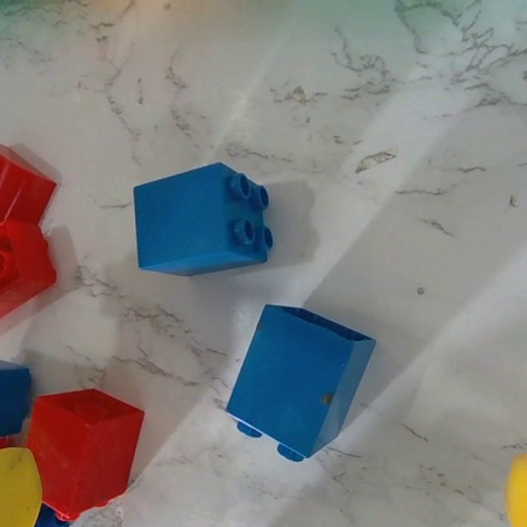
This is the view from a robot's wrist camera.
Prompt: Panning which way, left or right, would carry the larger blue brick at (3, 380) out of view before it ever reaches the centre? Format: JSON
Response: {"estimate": "right"}

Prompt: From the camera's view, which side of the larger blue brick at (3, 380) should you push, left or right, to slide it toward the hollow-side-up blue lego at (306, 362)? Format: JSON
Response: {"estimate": "left"}

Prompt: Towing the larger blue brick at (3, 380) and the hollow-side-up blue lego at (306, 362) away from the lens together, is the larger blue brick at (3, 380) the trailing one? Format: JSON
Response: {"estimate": "no"}

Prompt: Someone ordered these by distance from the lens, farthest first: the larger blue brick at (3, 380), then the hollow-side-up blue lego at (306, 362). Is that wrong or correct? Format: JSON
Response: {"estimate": "correct"}

